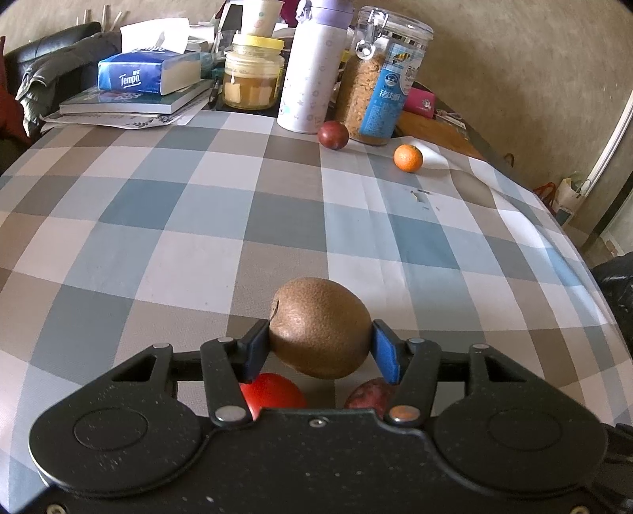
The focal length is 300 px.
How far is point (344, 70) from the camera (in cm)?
32.9
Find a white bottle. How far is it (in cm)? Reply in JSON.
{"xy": [324, 20], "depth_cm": 25.5}
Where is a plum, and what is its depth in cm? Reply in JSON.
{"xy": [374, 393], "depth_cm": 12.4}
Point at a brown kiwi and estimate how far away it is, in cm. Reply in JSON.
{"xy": [319, 332], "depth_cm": 12.3}
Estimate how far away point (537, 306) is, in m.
0.240
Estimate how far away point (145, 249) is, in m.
0.184
